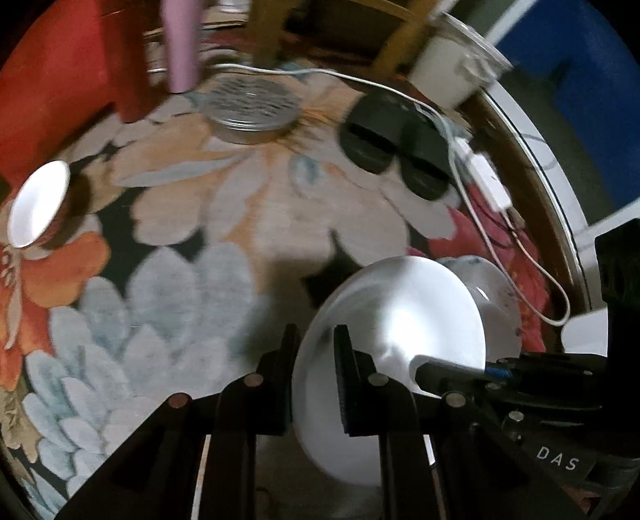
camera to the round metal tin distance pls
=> about 11.0 inches
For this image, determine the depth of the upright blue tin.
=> not in frame
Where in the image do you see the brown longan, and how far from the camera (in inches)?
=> brown longan not visible
